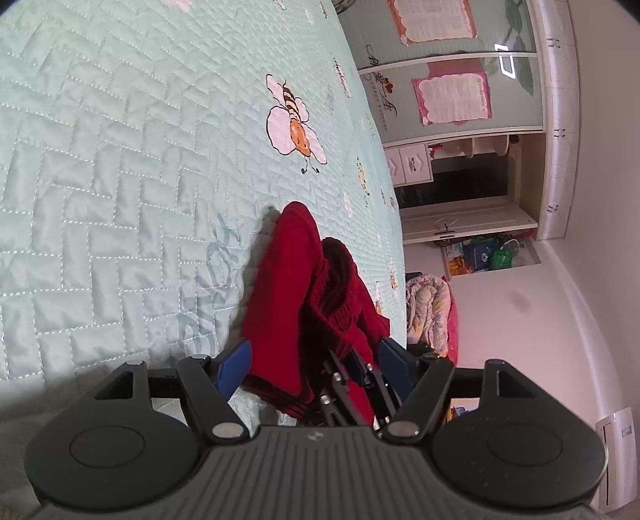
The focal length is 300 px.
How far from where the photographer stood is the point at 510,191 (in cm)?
311.0

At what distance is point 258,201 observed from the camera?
0.260 meters

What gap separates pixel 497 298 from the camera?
2.511 meters

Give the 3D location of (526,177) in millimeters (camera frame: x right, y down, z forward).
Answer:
(2405, -1077, 2631)

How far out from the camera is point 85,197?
10.1 centimetres

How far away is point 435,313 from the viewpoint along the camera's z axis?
1.946 metres

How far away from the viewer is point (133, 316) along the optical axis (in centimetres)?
12.7

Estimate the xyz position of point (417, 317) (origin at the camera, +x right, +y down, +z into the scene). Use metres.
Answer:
(0.699, 0.314, 1.932)

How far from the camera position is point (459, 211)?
327.2 centimetres

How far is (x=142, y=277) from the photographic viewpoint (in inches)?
5.38

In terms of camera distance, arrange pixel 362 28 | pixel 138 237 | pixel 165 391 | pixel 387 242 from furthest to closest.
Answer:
pixel 362 28, pixel 387 242, pixel 138 237, pixel 165 391

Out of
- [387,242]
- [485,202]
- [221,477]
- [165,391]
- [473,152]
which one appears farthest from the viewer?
[485,202]

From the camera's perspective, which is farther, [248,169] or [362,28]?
[362,28]

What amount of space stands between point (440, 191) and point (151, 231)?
5.219 m

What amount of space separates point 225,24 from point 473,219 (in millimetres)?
3366

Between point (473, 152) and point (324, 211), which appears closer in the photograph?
point (324, 211)

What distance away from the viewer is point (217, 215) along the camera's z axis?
0.203m

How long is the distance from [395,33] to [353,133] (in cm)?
179.5

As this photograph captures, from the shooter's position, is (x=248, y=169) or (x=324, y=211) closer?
(x=248, y=169)

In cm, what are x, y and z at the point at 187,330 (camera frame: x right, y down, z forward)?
(-7.6, 3.5, 16.4)

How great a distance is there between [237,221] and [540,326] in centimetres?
288.7

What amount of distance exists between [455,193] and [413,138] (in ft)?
8.344

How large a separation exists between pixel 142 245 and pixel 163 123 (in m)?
0.077
